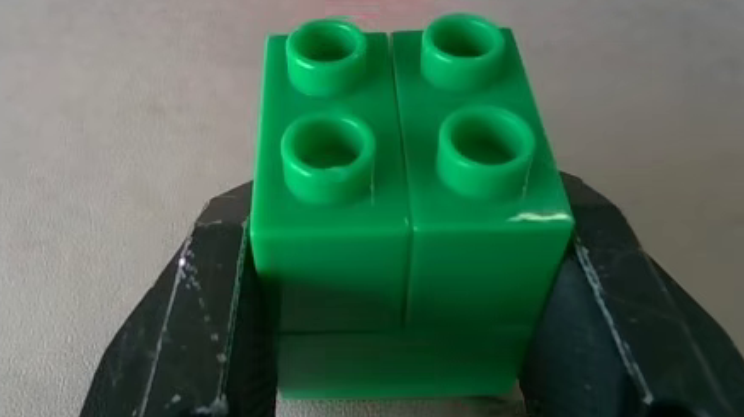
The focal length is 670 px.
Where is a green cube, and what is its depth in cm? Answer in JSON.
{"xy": [331, 230], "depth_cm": 6.9}
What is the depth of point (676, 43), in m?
0.132
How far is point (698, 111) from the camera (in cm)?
11.9
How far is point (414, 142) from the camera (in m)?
0.075
